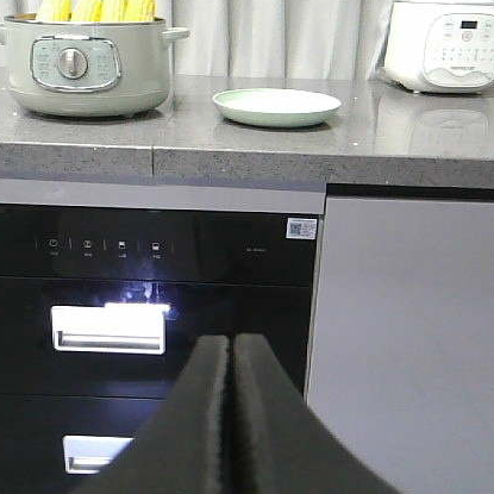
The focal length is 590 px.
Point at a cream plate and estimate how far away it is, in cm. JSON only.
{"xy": [255, 100], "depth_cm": 98.6}
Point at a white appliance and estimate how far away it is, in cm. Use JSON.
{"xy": [445, 44], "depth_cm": 109.9}
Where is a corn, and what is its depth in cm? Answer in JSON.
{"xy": [55, 8], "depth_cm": 93.4}
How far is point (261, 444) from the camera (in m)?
0.079
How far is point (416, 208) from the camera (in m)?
0.782
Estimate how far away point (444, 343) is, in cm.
86.5
